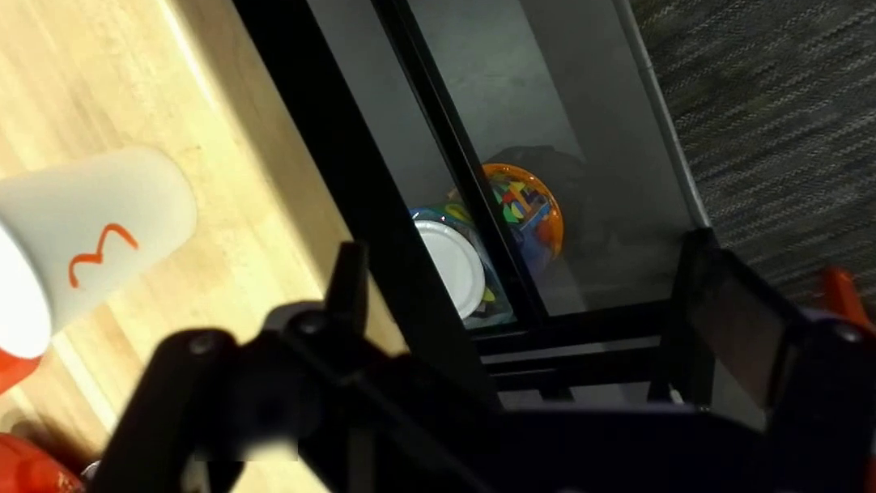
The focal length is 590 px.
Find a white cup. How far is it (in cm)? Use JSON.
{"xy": [39, 239], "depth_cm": 23.1}
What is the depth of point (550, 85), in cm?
118.6
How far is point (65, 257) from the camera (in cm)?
23.7
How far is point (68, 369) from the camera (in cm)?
44.8
